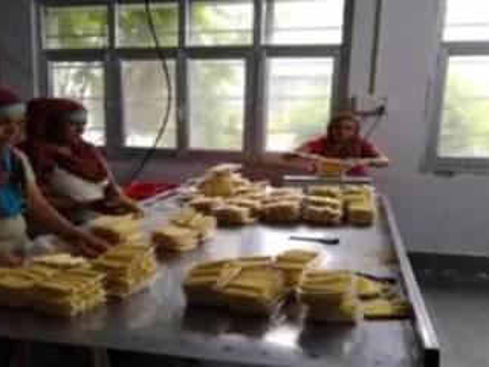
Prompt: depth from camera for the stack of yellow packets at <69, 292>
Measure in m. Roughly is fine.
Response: about 2.4 m

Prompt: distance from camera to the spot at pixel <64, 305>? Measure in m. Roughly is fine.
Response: about 2.4 m

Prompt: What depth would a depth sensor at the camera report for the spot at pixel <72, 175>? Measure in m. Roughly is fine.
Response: about 4.4 m

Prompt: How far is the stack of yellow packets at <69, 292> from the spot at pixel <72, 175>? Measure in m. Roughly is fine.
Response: about 2.1 m

